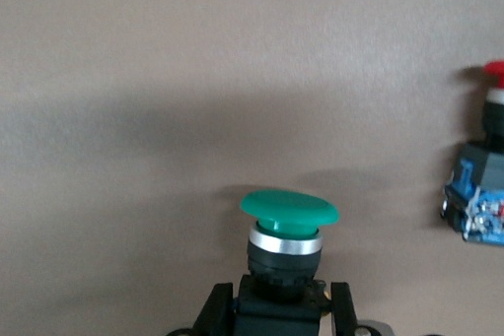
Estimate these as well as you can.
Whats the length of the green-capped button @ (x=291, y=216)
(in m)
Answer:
0.036 m
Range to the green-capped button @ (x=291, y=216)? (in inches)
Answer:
5.7 in
